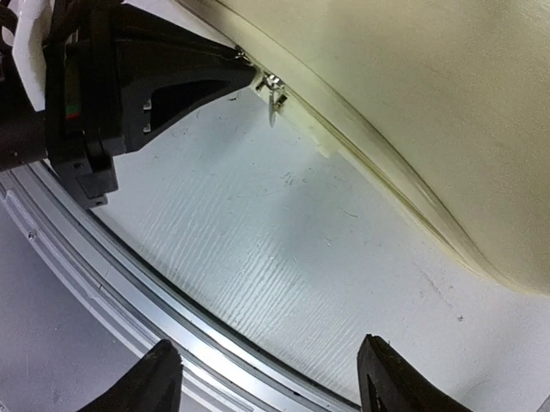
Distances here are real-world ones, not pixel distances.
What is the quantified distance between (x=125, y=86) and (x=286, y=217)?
18.0cm

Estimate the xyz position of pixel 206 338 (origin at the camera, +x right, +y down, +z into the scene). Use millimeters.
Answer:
(-59, 125, 257)

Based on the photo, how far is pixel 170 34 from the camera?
0.112 meters

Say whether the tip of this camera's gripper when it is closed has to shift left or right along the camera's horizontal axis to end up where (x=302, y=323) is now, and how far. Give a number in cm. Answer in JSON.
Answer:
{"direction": "right", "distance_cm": 3.0}

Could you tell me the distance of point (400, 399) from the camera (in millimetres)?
57

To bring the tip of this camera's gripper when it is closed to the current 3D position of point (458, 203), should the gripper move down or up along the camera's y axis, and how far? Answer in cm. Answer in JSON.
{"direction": "up", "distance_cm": 5.2}

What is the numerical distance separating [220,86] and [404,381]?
0.152m

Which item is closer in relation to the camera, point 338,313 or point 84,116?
point 84,116

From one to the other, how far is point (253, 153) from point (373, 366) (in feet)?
0.683

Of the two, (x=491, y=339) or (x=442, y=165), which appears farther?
(x=491, y=339)

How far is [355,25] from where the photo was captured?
0.231 feet

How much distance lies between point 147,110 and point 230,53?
51 millimetres

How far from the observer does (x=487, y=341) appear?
220mm

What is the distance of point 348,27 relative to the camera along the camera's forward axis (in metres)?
0.073

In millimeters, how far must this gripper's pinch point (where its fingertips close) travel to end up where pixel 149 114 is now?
116

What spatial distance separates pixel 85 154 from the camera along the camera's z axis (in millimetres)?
86

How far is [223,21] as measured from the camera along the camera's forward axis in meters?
0.124

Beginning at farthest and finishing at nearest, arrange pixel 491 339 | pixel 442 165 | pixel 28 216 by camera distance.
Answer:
pixel 28 216 > pixel 491 339 > pixel 442 165

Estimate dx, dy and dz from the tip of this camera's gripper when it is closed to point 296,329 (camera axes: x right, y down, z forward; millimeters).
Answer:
(25, 59, 157)

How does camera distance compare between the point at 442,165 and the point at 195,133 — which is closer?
the point at 442,165

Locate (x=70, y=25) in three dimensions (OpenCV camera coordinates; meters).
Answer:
(-0.084, -0.077, 0.089)

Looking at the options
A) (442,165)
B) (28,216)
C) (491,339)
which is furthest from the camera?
(28,216)

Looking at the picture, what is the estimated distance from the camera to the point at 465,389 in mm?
223

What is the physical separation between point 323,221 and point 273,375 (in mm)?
151

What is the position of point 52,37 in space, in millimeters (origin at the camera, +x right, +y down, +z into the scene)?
(-86, -68, 82)

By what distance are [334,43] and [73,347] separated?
1.303 feet

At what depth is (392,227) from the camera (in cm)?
23.8
